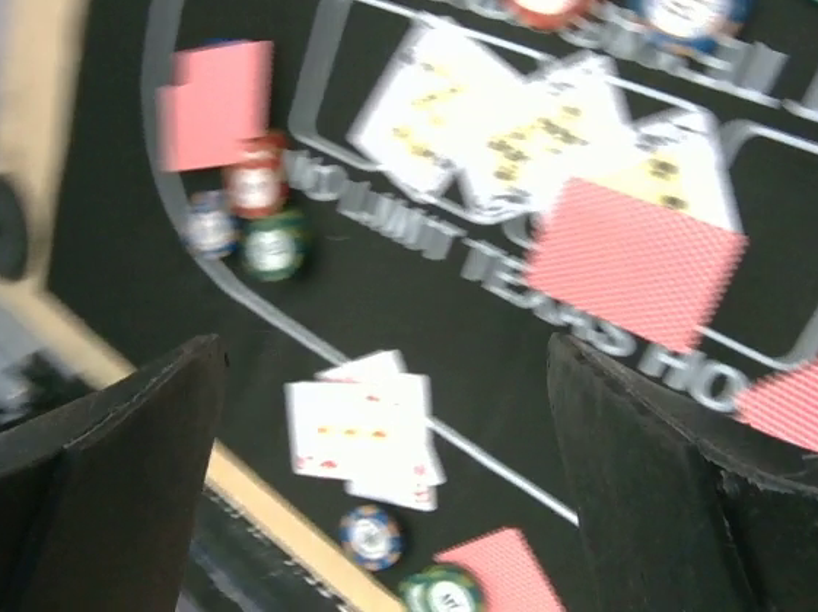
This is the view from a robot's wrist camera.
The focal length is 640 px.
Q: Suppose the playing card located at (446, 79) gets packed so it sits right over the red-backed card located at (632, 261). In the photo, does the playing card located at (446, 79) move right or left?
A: right
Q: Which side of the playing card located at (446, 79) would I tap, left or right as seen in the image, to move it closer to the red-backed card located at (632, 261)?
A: left
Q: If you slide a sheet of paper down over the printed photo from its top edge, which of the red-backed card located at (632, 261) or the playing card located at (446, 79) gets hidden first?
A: the playing card
